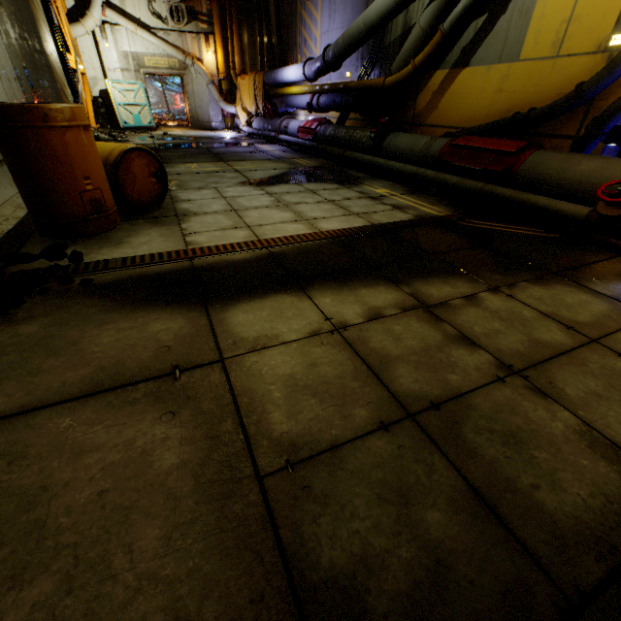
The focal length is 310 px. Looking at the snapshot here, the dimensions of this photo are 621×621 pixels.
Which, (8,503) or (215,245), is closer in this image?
(8,503)

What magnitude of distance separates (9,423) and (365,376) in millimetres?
1704

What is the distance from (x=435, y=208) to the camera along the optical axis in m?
4.66

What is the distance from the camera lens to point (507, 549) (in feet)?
3.44

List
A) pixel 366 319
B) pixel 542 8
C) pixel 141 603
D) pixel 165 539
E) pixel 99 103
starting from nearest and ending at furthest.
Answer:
pixel 141 603 < pixel 165 539 < pixel 366 319 < pixel 542 8 < pixel 99 103

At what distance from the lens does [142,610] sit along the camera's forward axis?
0.90 metres

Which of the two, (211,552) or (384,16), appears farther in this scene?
(384,16)

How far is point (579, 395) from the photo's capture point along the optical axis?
1631 mm

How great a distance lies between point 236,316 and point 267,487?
121 cm

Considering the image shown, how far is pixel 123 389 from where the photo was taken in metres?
1.59

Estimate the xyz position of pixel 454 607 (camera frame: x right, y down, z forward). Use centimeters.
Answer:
(43, 88, 92)

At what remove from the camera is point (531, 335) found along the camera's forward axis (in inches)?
81.1

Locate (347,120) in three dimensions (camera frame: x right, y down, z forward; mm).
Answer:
(1240, -6296, 10305)

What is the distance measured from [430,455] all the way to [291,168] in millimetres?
7270

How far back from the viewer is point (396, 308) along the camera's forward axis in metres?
2.30

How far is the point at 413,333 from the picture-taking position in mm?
2049

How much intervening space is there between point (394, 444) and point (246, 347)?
988mm

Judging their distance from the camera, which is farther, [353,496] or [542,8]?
[542,8]

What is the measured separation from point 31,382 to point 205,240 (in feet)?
6.91

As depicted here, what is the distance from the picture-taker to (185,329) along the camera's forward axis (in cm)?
203

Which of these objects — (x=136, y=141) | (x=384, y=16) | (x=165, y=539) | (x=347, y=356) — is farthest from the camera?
(x=136, y=141)

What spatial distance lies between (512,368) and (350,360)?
0.93 metres

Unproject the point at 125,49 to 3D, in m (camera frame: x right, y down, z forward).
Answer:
(-8.59, -12.11, 14.44)
